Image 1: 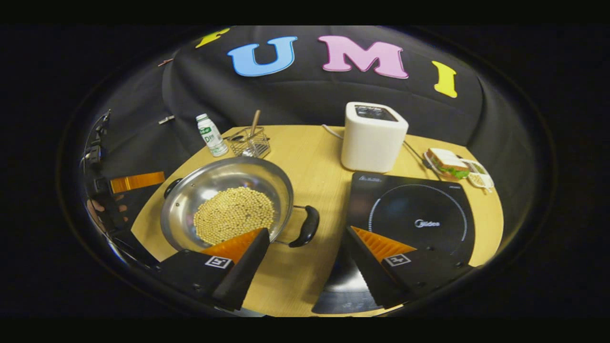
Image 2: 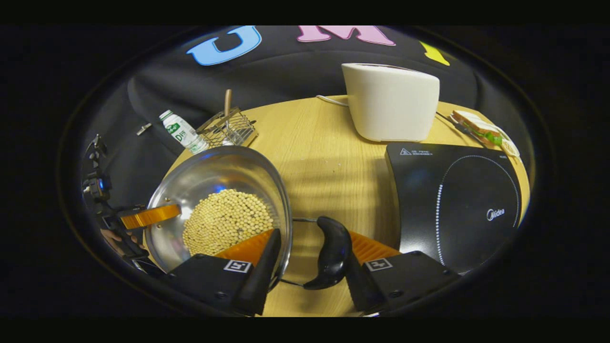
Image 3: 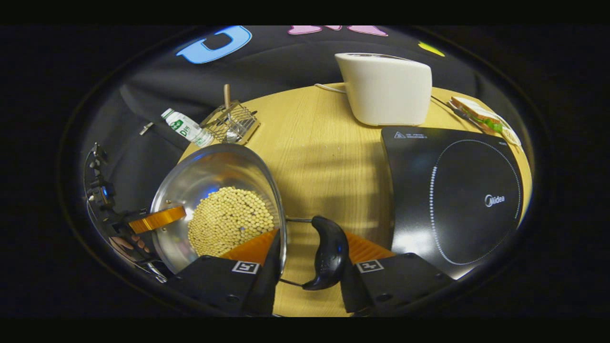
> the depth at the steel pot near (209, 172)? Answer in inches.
around 8.0 inches
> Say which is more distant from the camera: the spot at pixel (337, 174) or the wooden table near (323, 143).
the wooden table near (323, 143)
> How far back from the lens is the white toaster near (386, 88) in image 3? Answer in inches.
around 4.6 inches
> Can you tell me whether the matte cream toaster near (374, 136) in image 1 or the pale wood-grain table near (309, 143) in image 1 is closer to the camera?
the matte cream toaster
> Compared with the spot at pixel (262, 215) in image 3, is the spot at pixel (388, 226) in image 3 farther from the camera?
no
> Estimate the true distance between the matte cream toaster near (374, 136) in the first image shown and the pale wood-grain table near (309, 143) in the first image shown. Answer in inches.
around 10.6 inches
